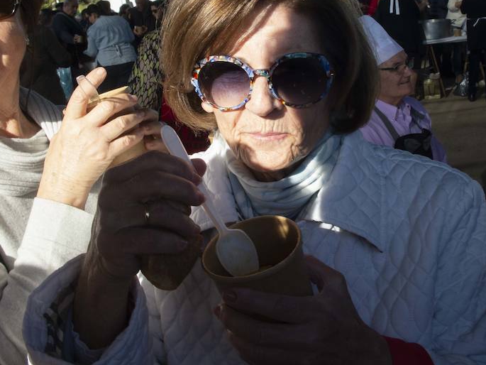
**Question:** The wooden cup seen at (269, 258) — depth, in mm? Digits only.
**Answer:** 674

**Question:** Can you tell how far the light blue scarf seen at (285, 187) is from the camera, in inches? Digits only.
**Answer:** 33.1

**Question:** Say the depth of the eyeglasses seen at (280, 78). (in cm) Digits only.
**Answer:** 82.3

